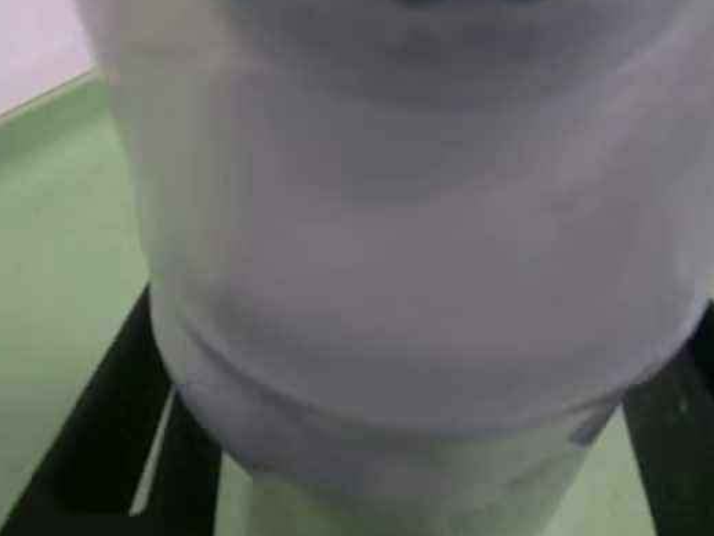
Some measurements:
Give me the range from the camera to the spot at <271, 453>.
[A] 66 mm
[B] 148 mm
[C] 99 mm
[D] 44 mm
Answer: [C] 99 mm
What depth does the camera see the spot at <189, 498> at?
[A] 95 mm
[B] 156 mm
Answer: [A] 95 mm
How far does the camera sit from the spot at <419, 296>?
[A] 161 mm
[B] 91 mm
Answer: [B] 91 mm
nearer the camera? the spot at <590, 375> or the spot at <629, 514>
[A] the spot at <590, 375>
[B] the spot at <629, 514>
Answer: [A] the spot at <590, 375>
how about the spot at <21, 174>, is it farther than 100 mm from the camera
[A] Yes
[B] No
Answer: [A] Yes
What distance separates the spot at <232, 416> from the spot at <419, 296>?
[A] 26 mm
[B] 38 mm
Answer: [A] 26 mm
